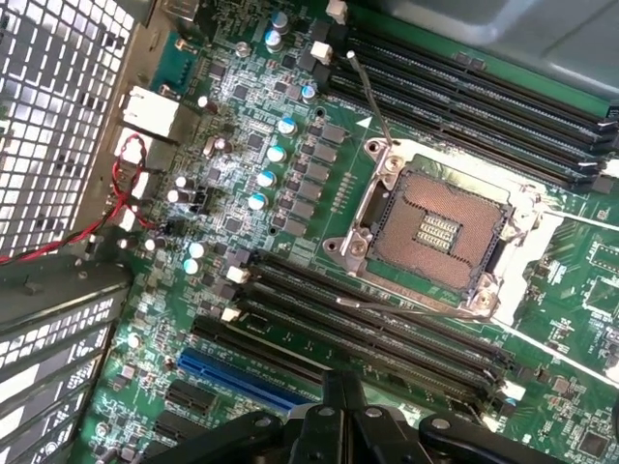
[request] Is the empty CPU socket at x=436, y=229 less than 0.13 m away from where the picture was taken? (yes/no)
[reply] No.
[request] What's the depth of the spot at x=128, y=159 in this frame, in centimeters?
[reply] Around 17.8 cm.
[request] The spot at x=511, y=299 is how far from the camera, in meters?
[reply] Around 0.185 m.
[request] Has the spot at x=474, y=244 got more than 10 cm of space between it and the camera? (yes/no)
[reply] Yes.
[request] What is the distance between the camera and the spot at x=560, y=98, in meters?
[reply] Around 0.186 m.
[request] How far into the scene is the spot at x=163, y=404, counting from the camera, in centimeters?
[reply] Around 21.9 cm.
